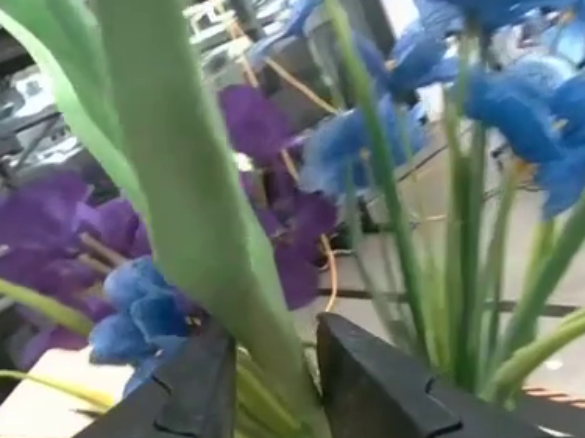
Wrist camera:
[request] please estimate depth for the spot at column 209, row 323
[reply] That's 3.7 inches.
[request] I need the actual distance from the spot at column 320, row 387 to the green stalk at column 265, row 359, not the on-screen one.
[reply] Around 0.6 inches.
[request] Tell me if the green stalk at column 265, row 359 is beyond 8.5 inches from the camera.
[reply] no
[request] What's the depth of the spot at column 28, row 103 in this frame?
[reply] Close to 134.4 inches.
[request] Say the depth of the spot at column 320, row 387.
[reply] 4.0 inches, roughly.
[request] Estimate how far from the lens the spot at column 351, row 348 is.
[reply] 3.4 inches or so.
